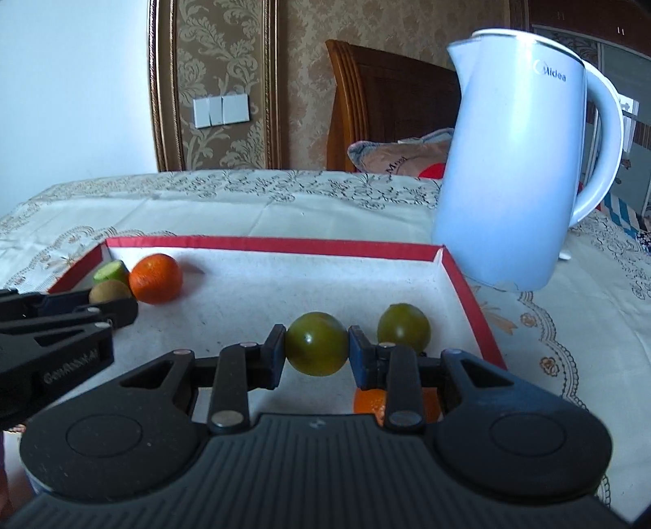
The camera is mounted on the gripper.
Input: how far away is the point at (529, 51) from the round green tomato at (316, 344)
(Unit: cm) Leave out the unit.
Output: 26.9
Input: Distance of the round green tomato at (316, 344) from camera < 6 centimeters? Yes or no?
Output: no
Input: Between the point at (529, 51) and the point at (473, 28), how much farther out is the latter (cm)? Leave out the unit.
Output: 122.6
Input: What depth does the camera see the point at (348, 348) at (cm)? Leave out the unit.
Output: 13.1
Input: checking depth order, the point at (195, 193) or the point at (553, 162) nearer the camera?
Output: point at (553, 162)
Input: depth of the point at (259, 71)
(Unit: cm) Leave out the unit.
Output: 83.1
